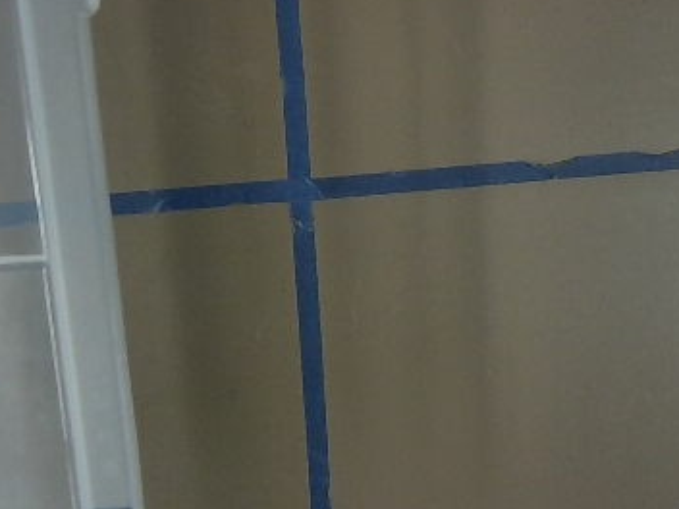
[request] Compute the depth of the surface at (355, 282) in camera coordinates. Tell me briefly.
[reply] From the lens, the surface at (355, 282) is about 40.9 centimetres away.
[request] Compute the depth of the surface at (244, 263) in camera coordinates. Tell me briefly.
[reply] From the lens, the surface at (244, 263) is about 40.0 centimetres away.
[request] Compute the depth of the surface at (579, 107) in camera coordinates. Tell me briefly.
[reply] From the lens, the surface at (579, 107) is about 40.1 centimetres away.
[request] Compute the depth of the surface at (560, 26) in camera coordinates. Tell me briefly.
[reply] From the lens, the surface at (560, 26) is about 39.0 centimetres away.
